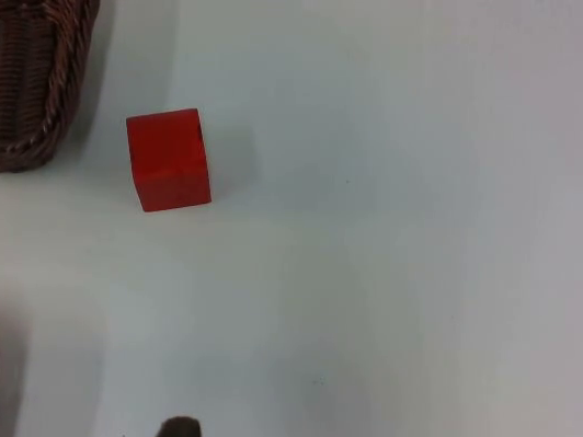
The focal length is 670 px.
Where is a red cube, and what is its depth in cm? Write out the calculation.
Position in the image: (169, 161)
Edges: (161, 113), (175, 209)
Size in the image = sqrt((175 - 161)^2 + (209 - 113)^2) = 97 px
Real size ≈ 6.6 cm
Distance from the camera = focal length * real size / size in the image = 670 * 6.6 / 97 = 45.6 cm
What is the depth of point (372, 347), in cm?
43.8
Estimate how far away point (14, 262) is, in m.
0.468
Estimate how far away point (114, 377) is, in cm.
43.6
